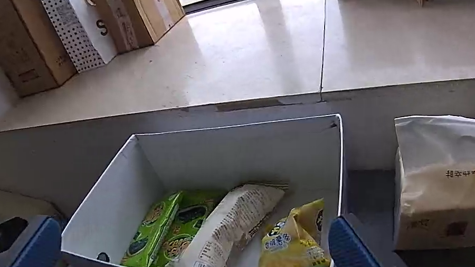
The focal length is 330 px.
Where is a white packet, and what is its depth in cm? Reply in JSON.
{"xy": [243, 208], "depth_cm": 36.1}
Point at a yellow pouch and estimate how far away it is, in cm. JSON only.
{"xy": [290, 256], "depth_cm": 29.2}
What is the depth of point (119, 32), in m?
0.81
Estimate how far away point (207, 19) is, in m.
0.81
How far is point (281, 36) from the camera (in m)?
0.54
